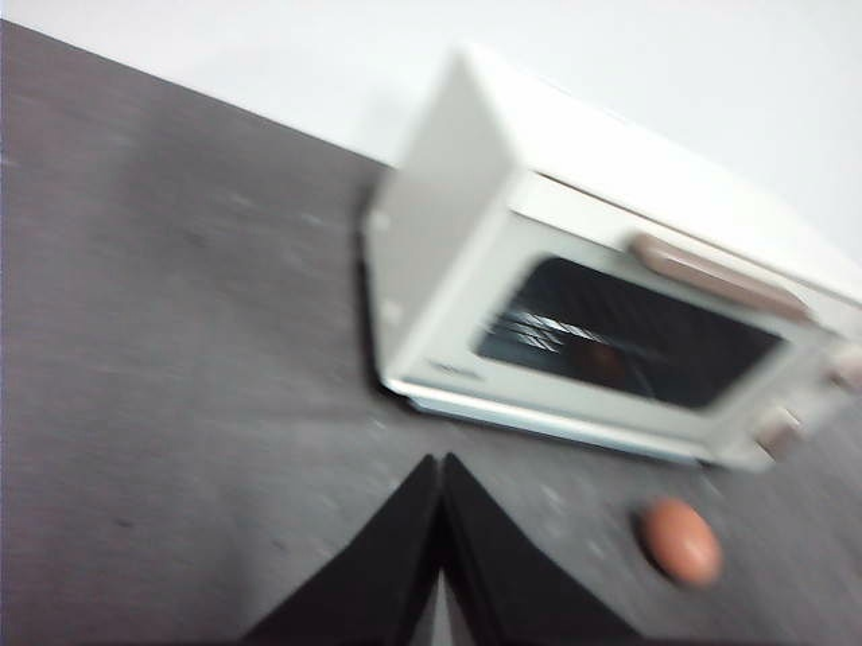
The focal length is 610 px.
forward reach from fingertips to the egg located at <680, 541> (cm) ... 24.1
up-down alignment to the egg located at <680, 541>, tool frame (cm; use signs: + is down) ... 22.0
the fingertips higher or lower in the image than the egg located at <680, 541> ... higher
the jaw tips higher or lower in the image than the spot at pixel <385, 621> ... higher
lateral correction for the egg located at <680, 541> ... right
